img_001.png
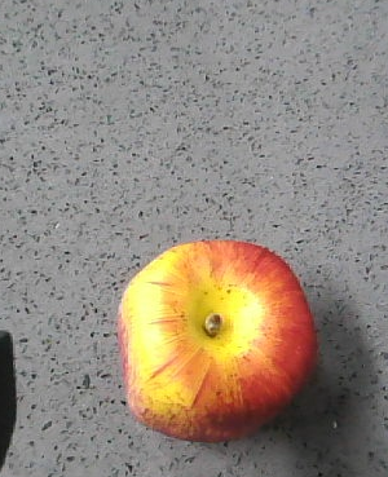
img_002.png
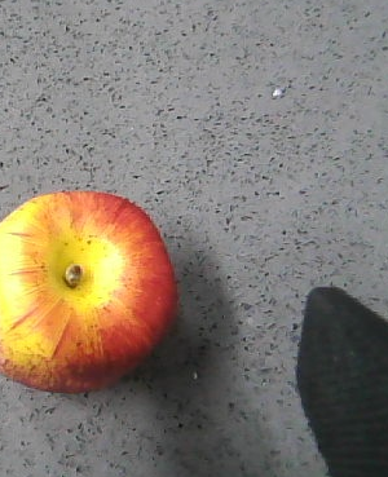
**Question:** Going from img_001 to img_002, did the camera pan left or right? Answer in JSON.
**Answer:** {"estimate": "right"}

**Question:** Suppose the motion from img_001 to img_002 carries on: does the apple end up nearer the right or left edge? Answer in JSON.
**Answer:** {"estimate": "left"}

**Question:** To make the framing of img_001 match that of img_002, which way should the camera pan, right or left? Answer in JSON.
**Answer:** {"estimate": "right"}

